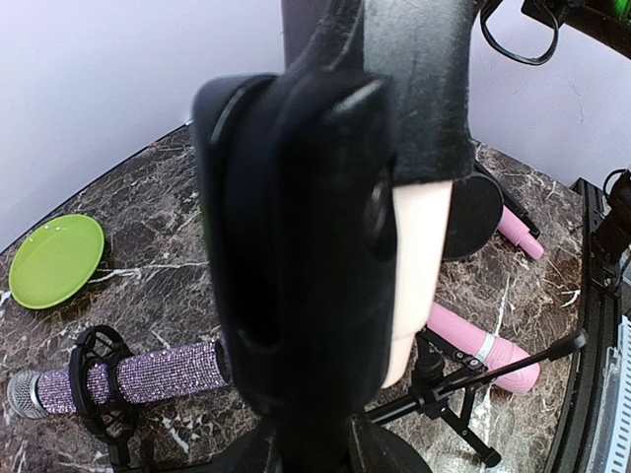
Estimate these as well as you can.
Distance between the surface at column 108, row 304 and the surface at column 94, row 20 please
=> approximately 40.3 centimetres
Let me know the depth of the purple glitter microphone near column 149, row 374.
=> approximately 21.1 centimetres
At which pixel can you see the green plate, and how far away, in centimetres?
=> column 55, row 260, 35.3 centimetres
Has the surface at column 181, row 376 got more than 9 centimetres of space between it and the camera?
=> yes
